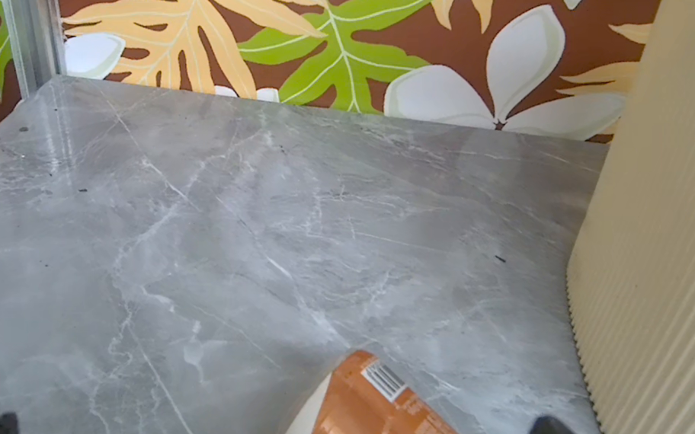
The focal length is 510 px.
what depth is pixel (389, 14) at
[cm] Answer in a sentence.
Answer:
The estimated depth of pixel (389, 14) from the camera is 47.5 cm.
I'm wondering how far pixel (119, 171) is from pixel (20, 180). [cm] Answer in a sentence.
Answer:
The distance from pixel (20, 180) to pixel (119, 171) is 7.0 cm.
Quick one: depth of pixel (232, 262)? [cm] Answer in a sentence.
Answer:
In camera coordinates, pixel (232, 262) has a depth of 31.9 cm.
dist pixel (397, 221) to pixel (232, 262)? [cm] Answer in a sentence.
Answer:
A string stretched from pixel (397, 221) to pixel (232, 262) would measure 12.3 cm.
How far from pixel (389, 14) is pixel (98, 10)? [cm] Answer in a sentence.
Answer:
The distance separating pixel (98, 10) and pixel (389, 14) is roughly 28.9 cm.
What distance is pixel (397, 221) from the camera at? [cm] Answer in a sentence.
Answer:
Along the camera's viewing axis, pixel (397, 221) is 37.7 cm out.
